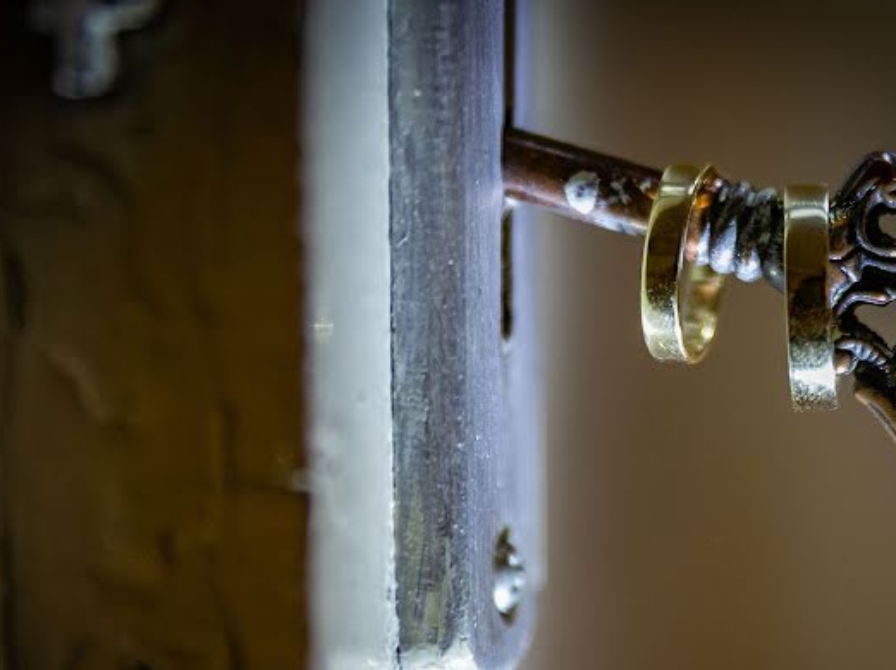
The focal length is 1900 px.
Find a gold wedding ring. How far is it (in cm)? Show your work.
Position in the image: (809, 298)
Edge pixels: (803, 186), (814, 409)
Size in pixels = √((814 - 803)² + (409 - 186)²) = 223 px
True size ≈ 2.1 cm
Distance = focal length × true size / size in pixels = 1900 × 2.1 / 223 = 17.9 cm
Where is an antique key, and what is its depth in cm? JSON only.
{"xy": [879, 275], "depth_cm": 17.8}
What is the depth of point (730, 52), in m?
0.230
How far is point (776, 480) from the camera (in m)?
0.232
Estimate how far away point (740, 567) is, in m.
0.234
